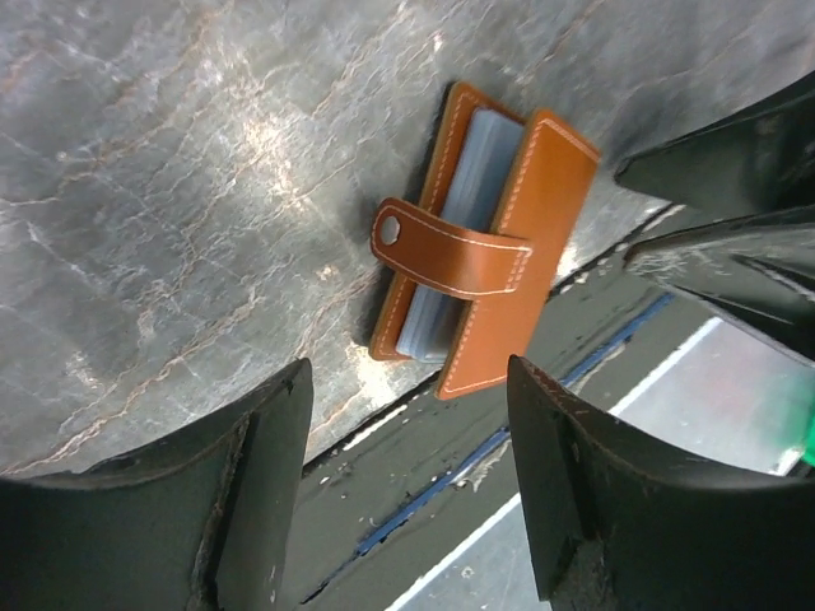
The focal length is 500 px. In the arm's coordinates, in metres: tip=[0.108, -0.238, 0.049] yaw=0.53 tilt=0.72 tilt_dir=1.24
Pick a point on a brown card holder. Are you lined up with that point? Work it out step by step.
Brown card holder: at (499, 270)
Where the gripper would land if lowered vertically: (341, 319)
Error right in the image: about 0.045 m
Error up in the image: about 0.019 m
Image right, in the arm's axes = (cos(yaw), sin(yaw)) = (cos(0.53), sin(0.53)) = (0.863, 0.506)
Image up, in the arm's axes = (-sin(yaw), cos(yaw)) = (-0.506, 0.863)
Move = error right * image right + error up * image up = 0.045 * (0.863, 0.506) + 0.019 * (-0.506, 0.863) = (0.029, 0.039) m
Target = tip + move = (0.108, -0.238) + (0.029, 0.039) = (0.137, -0.199) m
Distance to move = sqrt(0.029^2 + 0.039^2) = 0.049 m
Lined up (within 0.02 m)? 0.049 >= 0.02, so no
